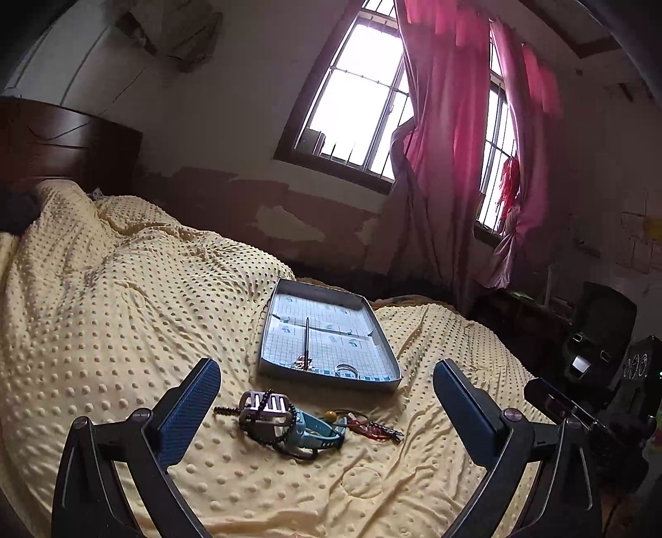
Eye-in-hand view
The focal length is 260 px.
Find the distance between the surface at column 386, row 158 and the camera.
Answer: About 131.2 centimeters
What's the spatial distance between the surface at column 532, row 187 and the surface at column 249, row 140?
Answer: About 184.4 centimeters
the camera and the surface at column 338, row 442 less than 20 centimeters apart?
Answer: No
